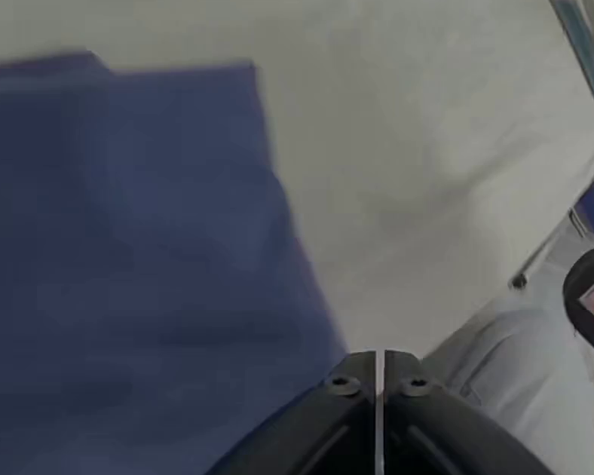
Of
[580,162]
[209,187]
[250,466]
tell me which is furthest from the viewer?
[580,162]

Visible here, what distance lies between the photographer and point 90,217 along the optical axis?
161mm

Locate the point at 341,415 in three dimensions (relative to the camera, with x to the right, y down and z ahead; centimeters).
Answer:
(0.8, 3.7, 8.5)

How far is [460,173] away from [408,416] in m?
0.22

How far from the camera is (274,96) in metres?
0.21

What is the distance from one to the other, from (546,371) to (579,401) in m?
0.05

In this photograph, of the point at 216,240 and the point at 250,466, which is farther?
the point at 216,240

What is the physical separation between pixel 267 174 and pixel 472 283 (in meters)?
0.15

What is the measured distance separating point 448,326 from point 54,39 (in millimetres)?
261

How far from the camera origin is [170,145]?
0.600ft

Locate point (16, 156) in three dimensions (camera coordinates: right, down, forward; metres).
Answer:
(-0.114, -0.027, 0.150)

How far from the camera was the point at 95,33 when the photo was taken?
174 millimetres

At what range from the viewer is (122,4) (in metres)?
0.18

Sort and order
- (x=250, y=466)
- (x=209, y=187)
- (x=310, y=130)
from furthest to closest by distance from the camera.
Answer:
(x=310, y=130), (x=209, y=187), (x=250, y=466)

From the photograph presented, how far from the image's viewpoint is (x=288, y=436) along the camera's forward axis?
0.08 m

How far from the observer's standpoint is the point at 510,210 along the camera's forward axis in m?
0.29

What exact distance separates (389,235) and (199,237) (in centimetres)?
10.3

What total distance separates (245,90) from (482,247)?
182 mm

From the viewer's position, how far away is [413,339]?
233 millimetres

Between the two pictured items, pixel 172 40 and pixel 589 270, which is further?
pixel 172 40

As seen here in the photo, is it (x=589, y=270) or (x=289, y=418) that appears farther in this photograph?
(x=589, y=270)

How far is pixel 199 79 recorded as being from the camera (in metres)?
0.19

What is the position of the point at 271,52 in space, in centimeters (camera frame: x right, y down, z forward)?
(-1.6, -9.8, 21.5)
